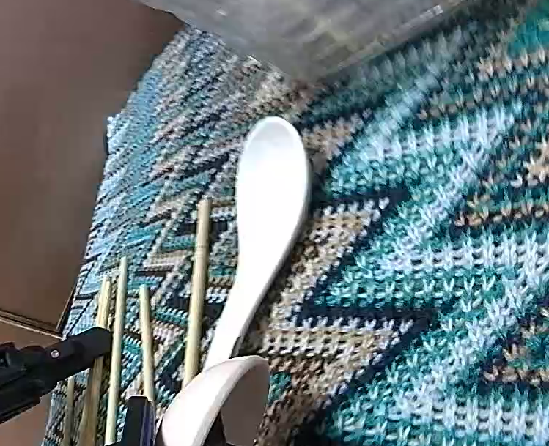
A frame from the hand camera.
Can you tell if pixel (536, 400) is more than 0.04m away from the camera? Write 1 for yes and 0 for no.
Answer: 1
What's the z-distance of the cloth at (527, 309) from the camera?
Answer: Around 0.095m.
Distance from camera: which is greater, the white ceramic spoon at (267, 206) or the cream-coloured spoon at (205, 411)?
Answer: Farther: the white ceramic spoon
Is pixel (98, 53) more than 0.2m from where the picture was taken? Write 1 for yes and 0 for no.
Answer: 1
